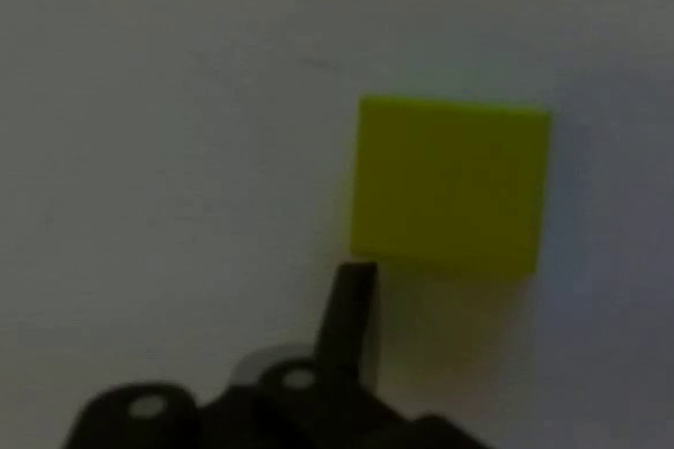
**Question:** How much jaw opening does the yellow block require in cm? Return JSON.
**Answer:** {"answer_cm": 3.3}

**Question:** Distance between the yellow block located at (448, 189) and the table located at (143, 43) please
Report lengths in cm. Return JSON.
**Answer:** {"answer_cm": 6.6}

